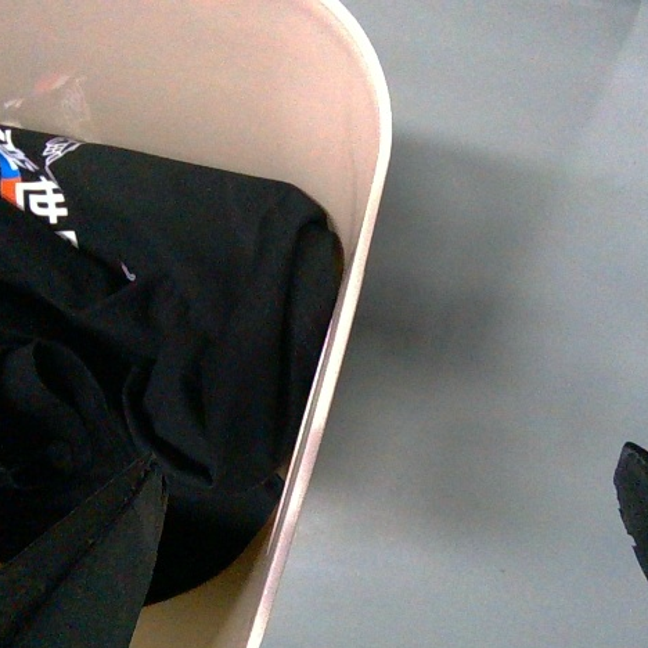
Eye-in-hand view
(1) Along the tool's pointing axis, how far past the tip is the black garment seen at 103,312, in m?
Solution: Something like 0.209m.
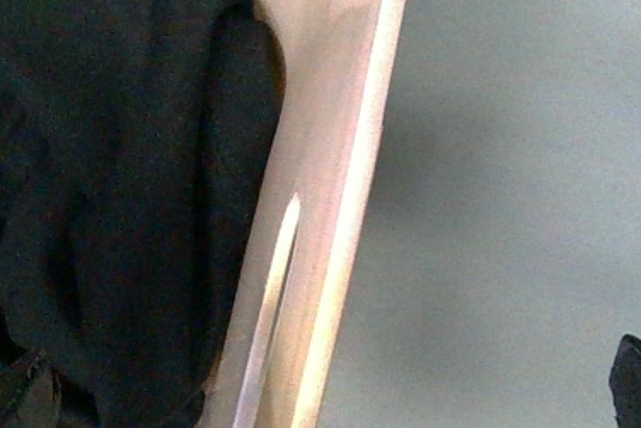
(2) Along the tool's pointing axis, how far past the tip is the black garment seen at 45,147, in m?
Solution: Something like 0.155m.
